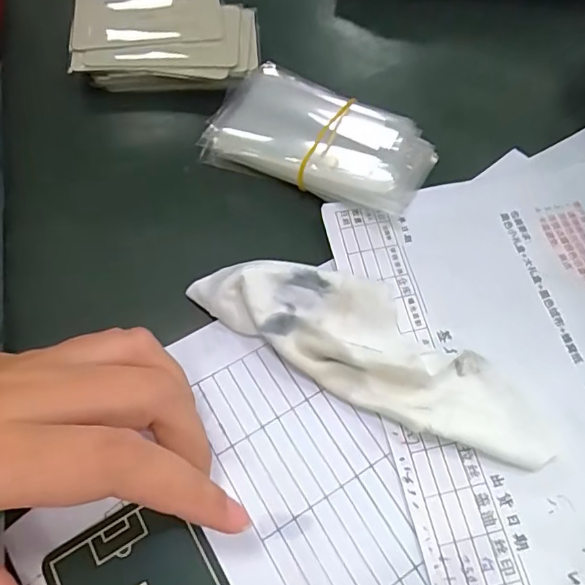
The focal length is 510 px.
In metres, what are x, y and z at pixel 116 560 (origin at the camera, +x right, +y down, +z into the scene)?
(-0.063, 0.096, 0.181)

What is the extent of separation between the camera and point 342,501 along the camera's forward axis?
0.628ft

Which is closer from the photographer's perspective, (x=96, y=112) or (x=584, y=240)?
(x=584, y=240)

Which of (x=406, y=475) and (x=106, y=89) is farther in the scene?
(x=106, y=89)

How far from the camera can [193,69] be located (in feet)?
0.944

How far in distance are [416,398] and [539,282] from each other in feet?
0.281

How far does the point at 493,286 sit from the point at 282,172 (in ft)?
0.376

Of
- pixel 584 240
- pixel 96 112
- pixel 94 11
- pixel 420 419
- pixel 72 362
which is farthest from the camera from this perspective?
pixel 94 11

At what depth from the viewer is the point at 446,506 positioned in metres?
0.190

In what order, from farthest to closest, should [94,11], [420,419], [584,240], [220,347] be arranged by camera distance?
[94,11] > [584,240] > [220,347] > [420,419]

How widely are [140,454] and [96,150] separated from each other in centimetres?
19.4

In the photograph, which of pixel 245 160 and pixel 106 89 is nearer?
pixel 245 160

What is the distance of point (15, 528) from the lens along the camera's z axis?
0.606 ft

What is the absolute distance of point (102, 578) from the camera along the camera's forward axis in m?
0.179

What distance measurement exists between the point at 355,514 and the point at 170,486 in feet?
0.253

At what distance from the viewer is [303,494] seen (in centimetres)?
19.2

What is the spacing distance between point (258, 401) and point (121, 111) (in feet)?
0.601

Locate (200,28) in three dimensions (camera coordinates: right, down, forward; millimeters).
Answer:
(-54, -155, 298)

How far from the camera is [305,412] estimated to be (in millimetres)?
207

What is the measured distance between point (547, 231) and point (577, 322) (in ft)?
0.164

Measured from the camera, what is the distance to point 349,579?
0.181 metres

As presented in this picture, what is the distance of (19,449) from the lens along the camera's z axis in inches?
5.47

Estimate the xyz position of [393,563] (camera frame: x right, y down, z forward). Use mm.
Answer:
(36, 98, 183)
